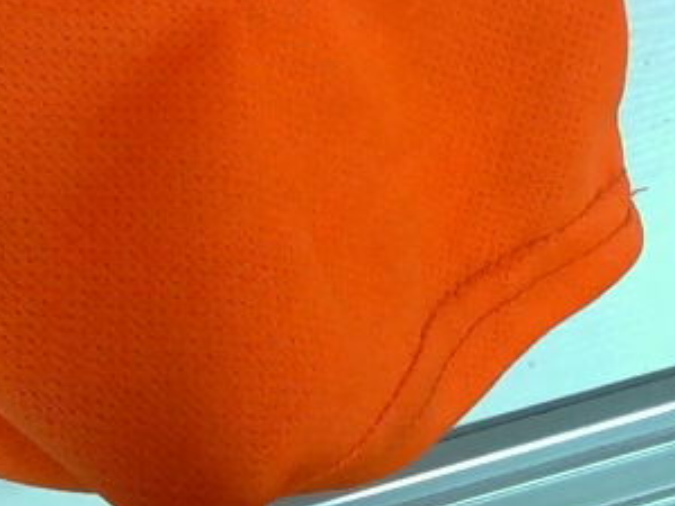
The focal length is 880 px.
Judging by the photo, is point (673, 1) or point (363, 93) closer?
point (363, 93)

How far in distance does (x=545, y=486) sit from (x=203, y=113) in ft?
0.583

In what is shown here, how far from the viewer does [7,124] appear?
0.427 ft

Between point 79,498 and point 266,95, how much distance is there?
0.138 meters

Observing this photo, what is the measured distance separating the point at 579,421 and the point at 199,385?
153mm

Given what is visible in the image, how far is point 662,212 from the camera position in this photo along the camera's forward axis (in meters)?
0.214

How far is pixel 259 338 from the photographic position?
0.134 m

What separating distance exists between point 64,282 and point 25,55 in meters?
0.034

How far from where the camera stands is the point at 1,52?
0.421 feet

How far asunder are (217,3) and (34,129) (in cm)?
3.3

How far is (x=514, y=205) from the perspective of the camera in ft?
0.559

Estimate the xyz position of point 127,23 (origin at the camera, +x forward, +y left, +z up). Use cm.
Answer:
(13.2, 3.2, 3.4)

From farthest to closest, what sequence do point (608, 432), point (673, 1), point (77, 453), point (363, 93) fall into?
point (608, 432)
point (673, 1)
point (363, 93)
point (77, 453)

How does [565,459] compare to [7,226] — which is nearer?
[7,226]

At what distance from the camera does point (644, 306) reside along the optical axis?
0.763 feet

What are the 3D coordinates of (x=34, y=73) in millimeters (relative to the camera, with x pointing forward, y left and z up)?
(130, 45, 27)

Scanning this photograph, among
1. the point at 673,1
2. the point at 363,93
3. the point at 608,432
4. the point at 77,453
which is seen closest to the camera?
the point at 77,453

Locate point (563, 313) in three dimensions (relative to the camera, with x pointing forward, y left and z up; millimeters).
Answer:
(185, -46, -13)

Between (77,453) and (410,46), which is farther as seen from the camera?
(410,46)

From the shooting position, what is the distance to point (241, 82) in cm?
13.7

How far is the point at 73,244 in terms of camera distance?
0.431 feet

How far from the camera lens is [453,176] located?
0.165 metres

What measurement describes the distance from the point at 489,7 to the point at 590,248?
54mm
